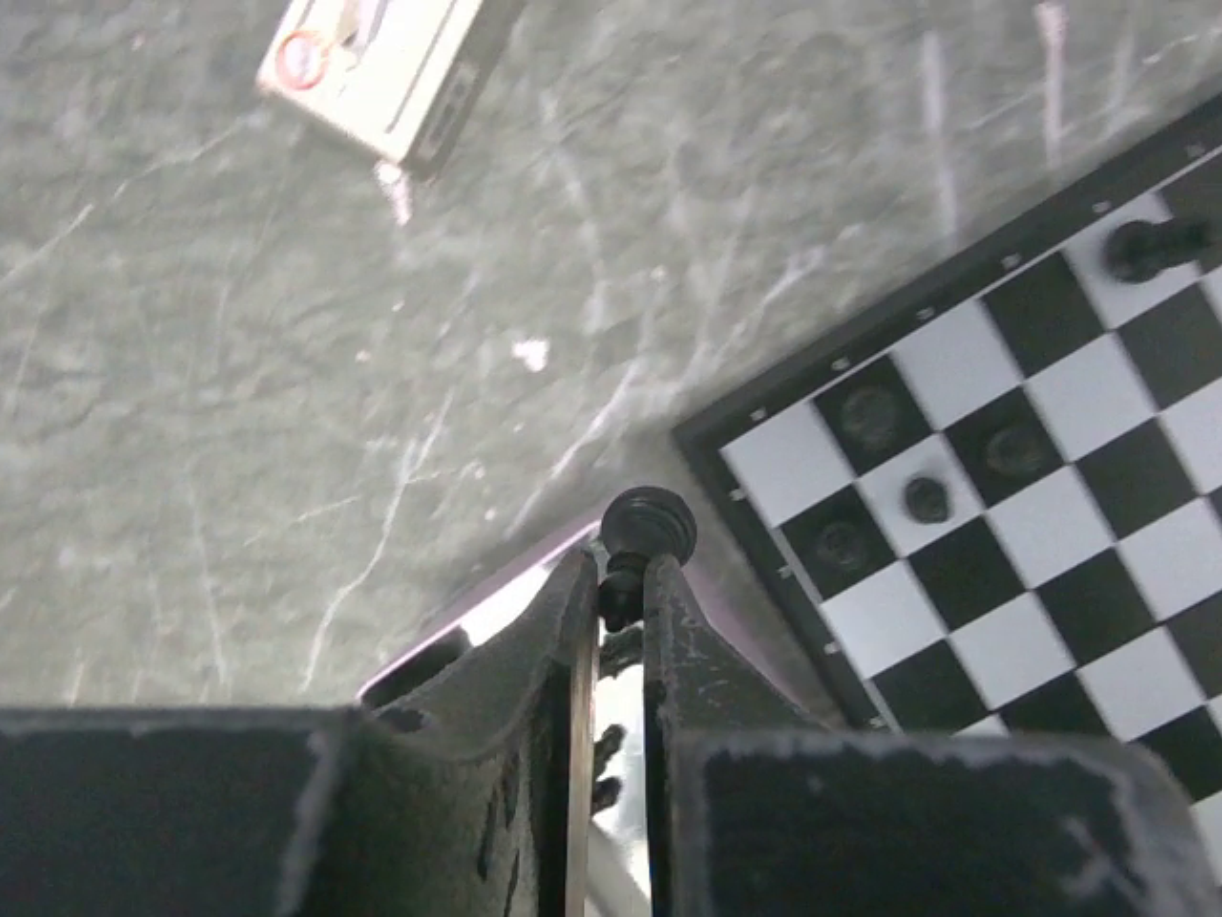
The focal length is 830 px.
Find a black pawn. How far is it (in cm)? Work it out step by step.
Location: (1144, 249)
Edge pixels: (1104, 252), (1209, 248)
Size in pixels = √((1209 − 1104)² + (252 − 248)²) = 105 px
Actual size ≈ 3.3 cm
Distance from the camera = focal length × actual size ÷ size in pixels = 830 × 3.3 ÷ 105 = 26.1 cm
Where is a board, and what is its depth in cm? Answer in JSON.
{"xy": [1173, 581], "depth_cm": 27.5}
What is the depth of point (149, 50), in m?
0.294
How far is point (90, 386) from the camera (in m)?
0.314
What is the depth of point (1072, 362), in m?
0.268
